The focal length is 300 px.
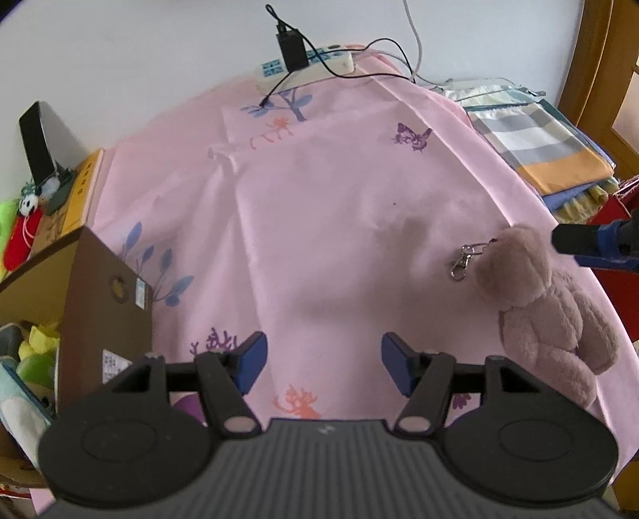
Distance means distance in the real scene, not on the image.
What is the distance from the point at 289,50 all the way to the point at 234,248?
0.324 meters

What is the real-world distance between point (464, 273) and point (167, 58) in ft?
1.888

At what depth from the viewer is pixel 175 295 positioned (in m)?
0.263

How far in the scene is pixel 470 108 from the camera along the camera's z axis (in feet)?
1.655

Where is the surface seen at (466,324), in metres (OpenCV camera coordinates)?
(0.107, 0.047, 0.213)

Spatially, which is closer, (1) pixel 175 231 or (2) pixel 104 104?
(1) pixel 175 231

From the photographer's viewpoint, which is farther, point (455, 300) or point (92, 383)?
point (455, 300)

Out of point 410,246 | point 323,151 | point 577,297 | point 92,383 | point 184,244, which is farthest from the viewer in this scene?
point 323,151

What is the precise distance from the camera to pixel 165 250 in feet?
0.965

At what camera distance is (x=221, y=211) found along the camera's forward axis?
30.3 centimetres

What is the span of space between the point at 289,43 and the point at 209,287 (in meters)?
0.370

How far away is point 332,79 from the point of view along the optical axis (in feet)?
1.388

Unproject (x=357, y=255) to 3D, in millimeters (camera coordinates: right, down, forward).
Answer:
(24, -8, 256)

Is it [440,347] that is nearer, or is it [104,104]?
[440,347]

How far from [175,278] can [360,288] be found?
18.4cm

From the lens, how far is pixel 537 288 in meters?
0.169

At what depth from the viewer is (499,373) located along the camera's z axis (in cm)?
7.7

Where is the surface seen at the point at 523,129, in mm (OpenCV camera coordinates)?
(387, -272, 456)

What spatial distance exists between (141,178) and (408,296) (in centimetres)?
40.2

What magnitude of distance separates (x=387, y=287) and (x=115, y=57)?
1.919ft

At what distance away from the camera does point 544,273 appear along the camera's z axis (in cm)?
17.0

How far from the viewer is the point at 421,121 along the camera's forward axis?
33.6 centimetres

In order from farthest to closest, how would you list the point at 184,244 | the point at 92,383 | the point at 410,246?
the point at 184,244 > the point at 410,246 > the point at 92,383
